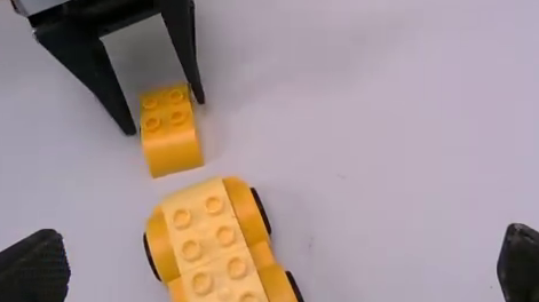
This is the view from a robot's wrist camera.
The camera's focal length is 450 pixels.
Width of the yellow block located at 171,145 please. (Unit: cm) Format: JSON
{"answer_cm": 3.2}
Looking at this photo, what's the depth of the yellow block located at 171,145? (Unit: cm) Format: JSON
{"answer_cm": 26.3}
